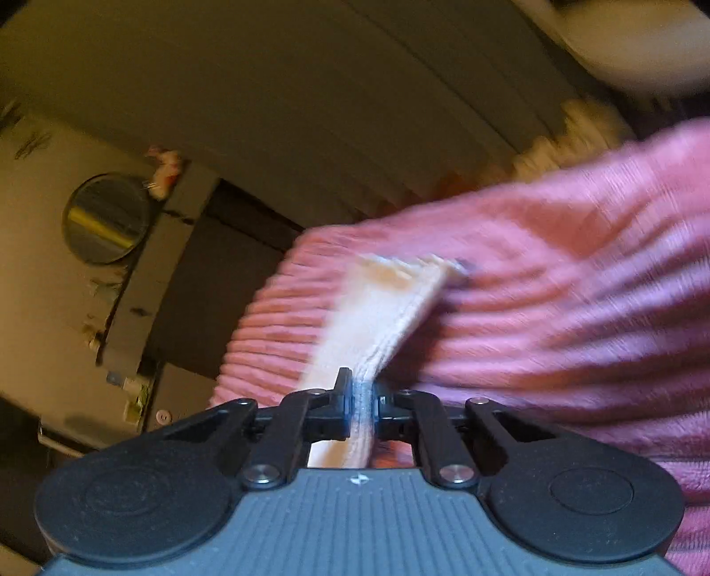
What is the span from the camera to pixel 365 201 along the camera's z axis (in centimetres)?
117.5

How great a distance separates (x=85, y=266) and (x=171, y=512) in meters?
1.612

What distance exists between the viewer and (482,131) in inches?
31.24

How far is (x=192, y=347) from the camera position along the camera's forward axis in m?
1.435

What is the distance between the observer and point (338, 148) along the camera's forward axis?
37.31 inches

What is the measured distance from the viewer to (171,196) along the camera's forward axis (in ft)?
3.480

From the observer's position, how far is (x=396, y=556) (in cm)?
3.9

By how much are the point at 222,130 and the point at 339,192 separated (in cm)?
47.8

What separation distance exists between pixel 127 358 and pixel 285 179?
34.16 inches

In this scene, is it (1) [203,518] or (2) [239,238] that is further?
(2) [239,238]

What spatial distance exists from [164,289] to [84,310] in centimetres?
52.9

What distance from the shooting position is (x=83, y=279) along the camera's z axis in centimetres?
108.9

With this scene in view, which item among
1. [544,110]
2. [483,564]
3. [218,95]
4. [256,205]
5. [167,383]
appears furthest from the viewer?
[256,205]

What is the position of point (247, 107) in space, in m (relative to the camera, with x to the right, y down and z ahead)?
(-0.343, -0.590, 0.828)

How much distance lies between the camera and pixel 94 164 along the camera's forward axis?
43.16 inches

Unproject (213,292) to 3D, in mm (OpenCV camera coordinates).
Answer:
(-729, -60, 1516)

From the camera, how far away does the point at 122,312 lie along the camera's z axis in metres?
0.945

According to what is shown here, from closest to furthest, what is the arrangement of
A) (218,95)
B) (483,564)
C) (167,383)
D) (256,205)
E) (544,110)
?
1. (483,564)
2. (544,110)
3. (218,95)
4. (167,383)
5. (256,205)

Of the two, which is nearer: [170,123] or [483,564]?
[483,564]

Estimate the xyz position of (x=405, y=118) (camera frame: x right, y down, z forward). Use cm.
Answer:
(12.1, -51.6, 81.6)

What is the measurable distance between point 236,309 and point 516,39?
158.6 centimetres

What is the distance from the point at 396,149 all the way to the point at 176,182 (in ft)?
2.750

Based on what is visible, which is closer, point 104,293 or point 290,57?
point 290,57
